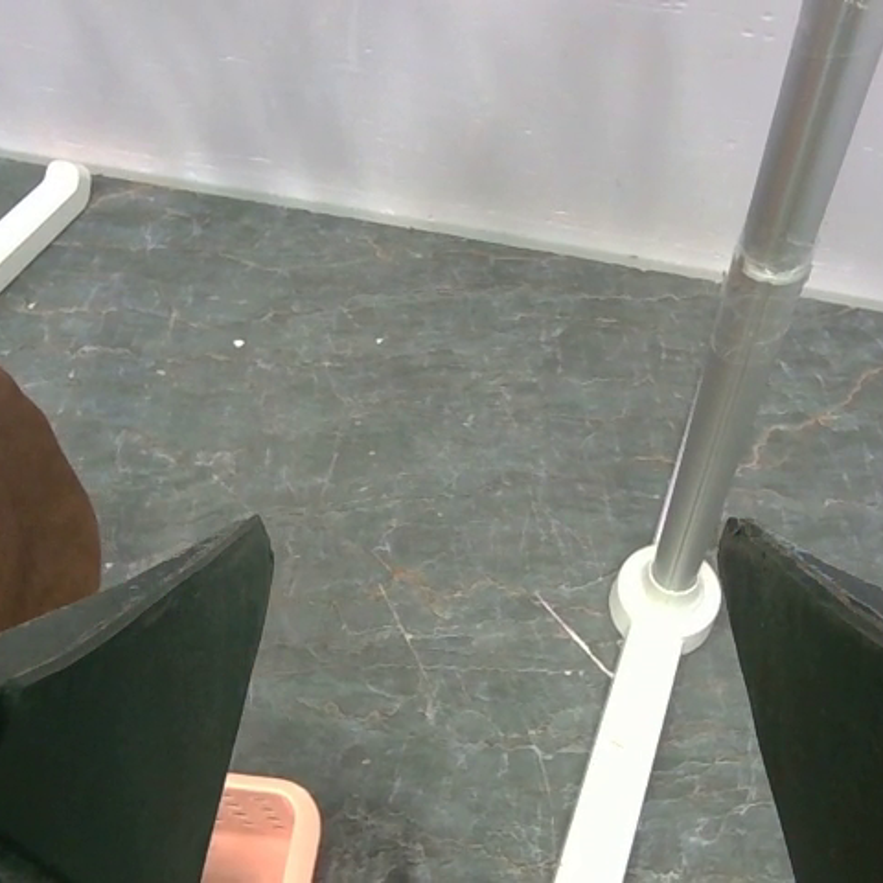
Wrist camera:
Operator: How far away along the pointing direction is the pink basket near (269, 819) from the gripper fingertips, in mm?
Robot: 10 mm.
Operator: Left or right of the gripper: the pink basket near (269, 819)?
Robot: Left.
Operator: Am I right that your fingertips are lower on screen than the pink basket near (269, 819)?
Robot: No.
